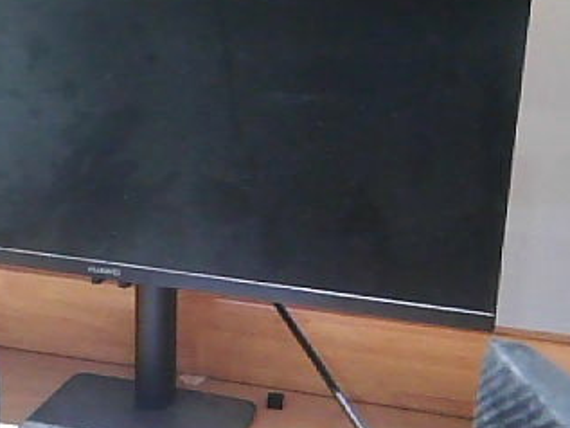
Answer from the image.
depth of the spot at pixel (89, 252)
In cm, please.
64.2cm
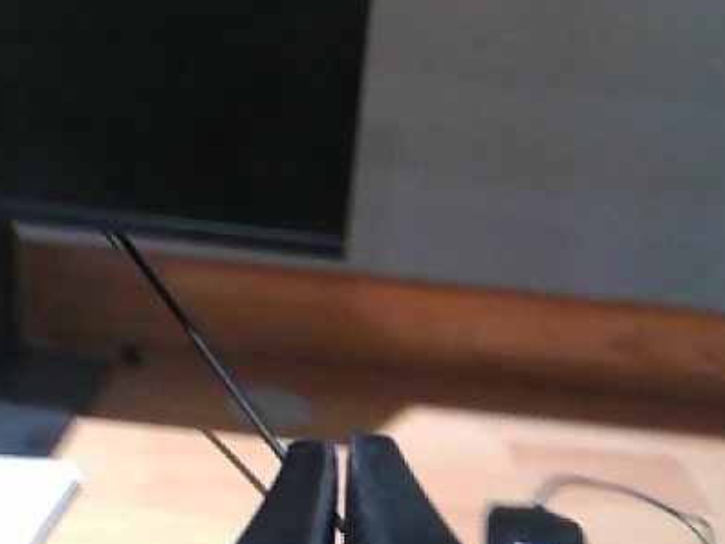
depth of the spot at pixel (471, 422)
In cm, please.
74.5cm
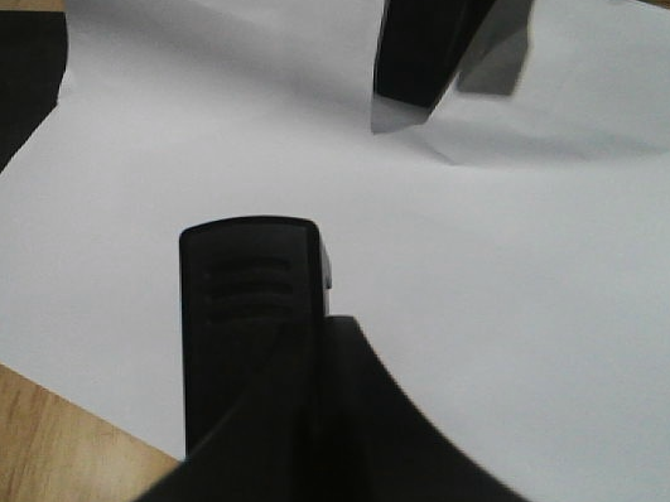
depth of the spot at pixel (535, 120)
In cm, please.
24.4cm
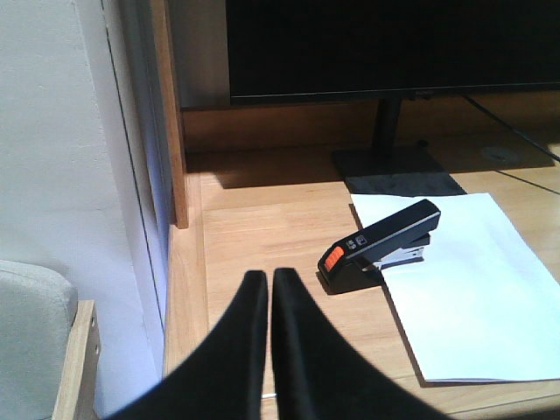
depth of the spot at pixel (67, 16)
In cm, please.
42.0cm
